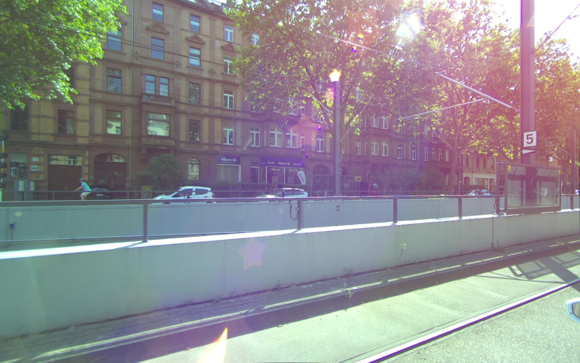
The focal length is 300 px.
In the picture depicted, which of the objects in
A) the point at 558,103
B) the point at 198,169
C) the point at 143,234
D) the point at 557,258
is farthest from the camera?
the point at 558,103

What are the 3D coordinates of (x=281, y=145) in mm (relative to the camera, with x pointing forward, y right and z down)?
(33997, -1216, -4156)

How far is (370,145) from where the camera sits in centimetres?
4301

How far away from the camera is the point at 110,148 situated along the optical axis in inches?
1053

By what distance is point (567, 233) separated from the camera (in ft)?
28.4

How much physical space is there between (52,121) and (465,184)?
2008 inches

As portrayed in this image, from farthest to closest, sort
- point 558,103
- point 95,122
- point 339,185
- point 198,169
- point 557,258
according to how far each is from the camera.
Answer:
point 558,103 > point 198,169 > point 95,122 > point 339,185 > point 557,258

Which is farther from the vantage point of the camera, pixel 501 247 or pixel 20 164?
pixel 20 164

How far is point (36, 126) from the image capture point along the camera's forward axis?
24124 mm

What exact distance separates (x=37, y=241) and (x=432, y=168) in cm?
4223

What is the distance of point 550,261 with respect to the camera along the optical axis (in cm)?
598

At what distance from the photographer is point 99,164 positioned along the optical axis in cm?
2662

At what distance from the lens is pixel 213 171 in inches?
1240

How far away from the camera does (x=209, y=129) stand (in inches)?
1230

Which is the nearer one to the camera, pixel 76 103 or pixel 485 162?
pixel 76 103

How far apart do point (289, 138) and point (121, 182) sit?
1776 cm

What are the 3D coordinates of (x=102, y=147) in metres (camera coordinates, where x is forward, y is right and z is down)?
(26.44, -16.89, -3.10)

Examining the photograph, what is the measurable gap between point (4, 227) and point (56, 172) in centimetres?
2025

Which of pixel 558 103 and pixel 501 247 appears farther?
pixel 558 103

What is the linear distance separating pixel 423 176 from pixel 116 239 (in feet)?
133

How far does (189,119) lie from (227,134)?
15.0 ft

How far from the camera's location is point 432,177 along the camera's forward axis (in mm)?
41056

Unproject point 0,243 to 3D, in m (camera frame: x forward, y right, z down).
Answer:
(8.38, -8.23, 1.61)
